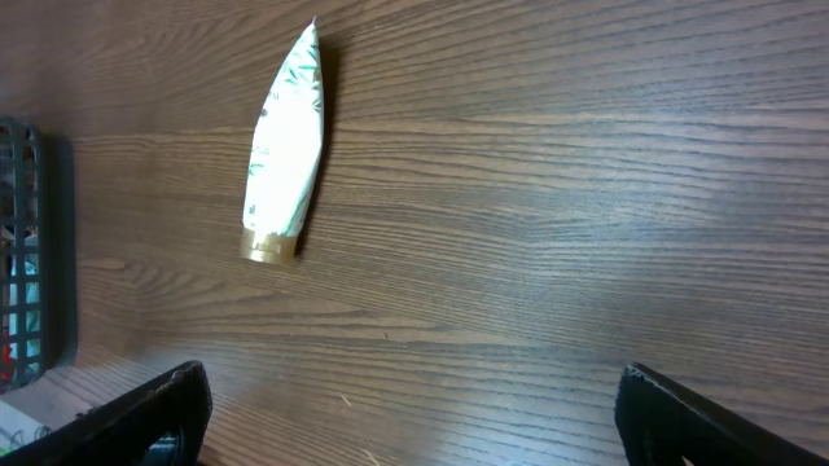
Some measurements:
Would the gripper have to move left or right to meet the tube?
left
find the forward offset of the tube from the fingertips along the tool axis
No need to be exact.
roughly 29 centimetres
